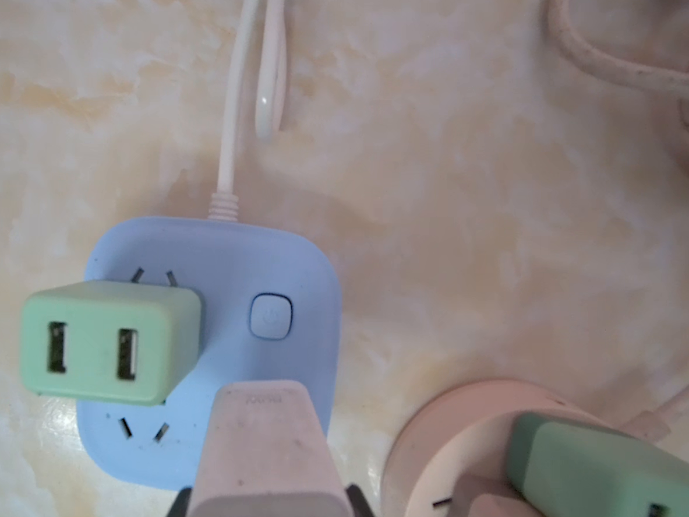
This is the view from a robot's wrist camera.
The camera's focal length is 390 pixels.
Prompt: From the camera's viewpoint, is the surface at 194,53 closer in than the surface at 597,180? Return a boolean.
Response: True

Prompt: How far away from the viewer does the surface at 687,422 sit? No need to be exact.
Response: 202mm.

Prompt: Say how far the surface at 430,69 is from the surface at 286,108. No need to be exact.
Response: 61mm.

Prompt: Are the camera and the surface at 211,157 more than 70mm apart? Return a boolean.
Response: True

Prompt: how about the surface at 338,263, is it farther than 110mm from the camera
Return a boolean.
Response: True

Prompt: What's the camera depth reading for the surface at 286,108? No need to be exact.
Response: 169mm.

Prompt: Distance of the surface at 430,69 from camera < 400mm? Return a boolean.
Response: True

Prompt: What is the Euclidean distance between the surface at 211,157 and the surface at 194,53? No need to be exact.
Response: 41mm.

